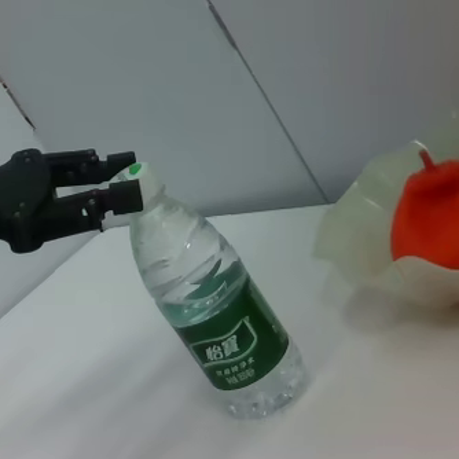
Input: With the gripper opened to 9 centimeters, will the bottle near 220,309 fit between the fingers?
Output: Yes.
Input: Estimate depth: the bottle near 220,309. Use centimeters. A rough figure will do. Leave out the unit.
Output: 51
